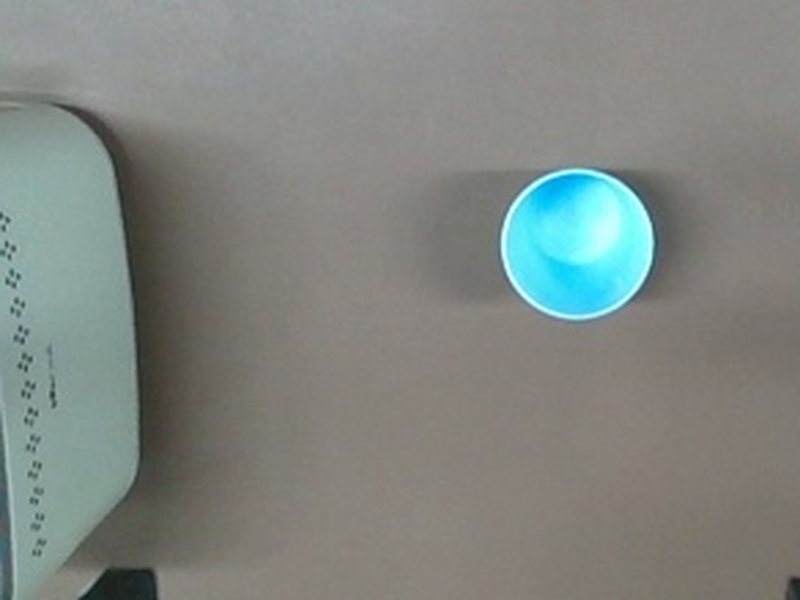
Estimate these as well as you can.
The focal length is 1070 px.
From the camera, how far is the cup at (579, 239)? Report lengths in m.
0.617
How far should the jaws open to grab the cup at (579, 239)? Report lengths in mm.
85
